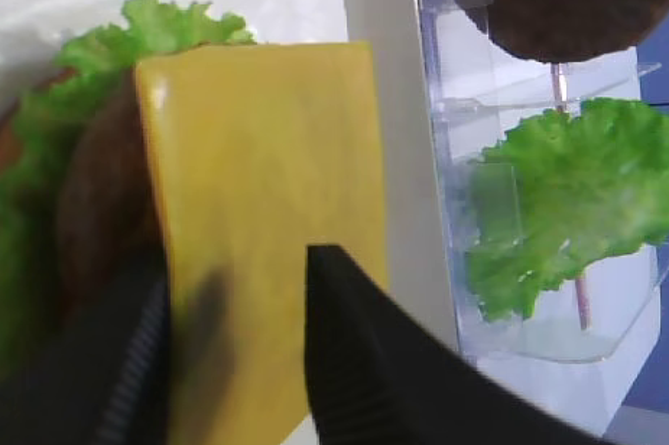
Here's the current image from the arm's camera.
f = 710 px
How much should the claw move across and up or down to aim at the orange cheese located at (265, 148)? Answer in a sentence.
Before approaching the orange cheese, the arm must first move 5 mm to the right and 20 mm up.
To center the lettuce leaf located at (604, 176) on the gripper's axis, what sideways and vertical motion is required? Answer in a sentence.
To line the gripper up with the lettuce leaf located at (604, 176) in its own frame, it should move 150 mm to the right and 52 mm down.
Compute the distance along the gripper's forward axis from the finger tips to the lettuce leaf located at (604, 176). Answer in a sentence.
Along the gripper's pointing direction, the lettuce leaf located at (604, 176) lies ahead of the fingertips by 159 mm.
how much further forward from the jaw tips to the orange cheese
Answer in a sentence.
The approach-axis offset between the TCP and the orange cheese is 18 mm.
